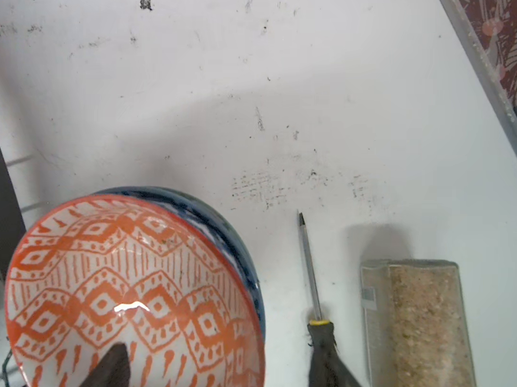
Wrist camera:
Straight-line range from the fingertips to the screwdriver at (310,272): 167 millimeters.
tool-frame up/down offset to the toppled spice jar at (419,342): Down by 83 millimeters.
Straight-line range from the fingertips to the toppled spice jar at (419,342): 162 millimeters.
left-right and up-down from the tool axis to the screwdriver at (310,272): Right by 70 millimeters and down by 84 millimeters.
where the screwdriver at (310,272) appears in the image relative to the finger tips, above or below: Above.
